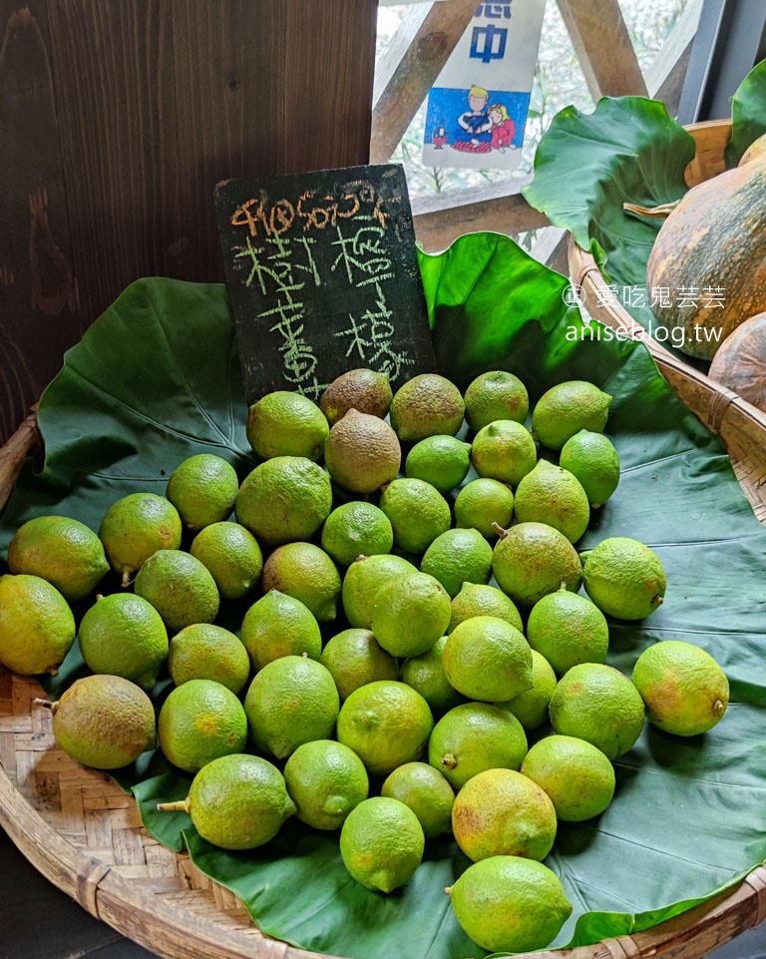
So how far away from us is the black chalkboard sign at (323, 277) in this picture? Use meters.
0.929 m
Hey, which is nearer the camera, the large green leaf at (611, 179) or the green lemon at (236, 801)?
the green lemon
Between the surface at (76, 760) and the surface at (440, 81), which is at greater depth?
the surface at (440, 81)
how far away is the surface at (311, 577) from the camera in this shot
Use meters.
0.821 m
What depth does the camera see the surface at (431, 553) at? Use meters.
0.846 m
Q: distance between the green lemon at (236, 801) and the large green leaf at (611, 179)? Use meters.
0.648 m
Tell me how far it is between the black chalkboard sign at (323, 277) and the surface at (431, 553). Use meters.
0.213 m
